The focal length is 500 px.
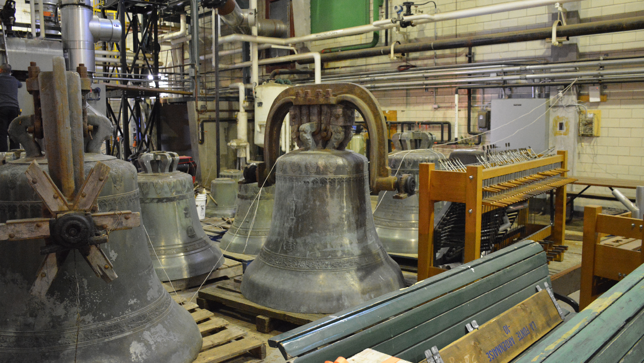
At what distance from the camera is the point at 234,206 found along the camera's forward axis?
8.17 meters

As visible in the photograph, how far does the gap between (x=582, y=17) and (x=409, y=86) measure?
3258 mm

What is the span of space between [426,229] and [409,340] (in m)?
2.14

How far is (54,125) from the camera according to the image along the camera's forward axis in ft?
7.47

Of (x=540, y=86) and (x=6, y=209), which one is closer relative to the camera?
(x=6, y=209)

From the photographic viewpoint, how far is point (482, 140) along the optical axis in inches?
381

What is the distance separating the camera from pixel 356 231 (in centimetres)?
389

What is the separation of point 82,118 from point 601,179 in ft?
24.6

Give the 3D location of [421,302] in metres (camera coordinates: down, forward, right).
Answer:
(0.57, 2.38, 0.47)

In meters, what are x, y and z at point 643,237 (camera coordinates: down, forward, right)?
(0.40, 3.59, 2.31)

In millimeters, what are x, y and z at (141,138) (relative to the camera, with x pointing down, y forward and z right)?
(-1119, 13211, -4752)

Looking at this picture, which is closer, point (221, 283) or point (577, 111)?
point (221, 283)

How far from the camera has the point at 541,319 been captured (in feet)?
10.2

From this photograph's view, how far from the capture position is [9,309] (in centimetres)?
255

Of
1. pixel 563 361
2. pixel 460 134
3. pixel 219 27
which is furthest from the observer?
pixel 219 27

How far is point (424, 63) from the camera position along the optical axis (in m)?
10.5

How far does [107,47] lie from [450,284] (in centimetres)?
1561

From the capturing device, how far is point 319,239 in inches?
150

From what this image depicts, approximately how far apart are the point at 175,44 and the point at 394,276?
12272 millimetres

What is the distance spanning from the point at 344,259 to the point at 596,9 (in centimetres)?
713

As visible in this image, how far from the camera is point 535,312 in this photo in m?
3.09

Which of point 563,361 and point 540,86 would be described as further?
point 540,86

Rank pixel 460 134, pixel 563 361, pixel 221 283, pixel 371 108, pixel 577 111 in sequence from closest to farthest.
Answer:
1. pixel 563 361
2. pixel 371 108
3. pixel 221 283
4. pixel 577 111
5. pixel 460 134
